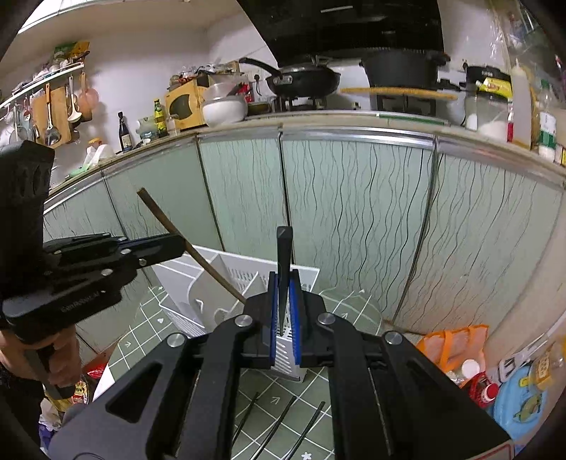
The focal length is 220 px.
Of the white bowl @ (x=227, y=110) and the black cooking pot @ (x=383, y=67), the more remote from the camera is the white bowl.
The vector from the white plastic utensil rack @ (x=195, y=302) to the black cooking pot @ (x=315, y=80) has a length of 808 mm.
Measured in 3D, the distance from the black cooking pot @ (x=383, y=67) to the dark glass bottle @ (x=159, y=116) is 1256 mm.
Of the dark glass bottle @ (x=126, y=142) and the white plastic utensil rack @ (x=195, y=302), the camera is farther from the dark glass bottle.
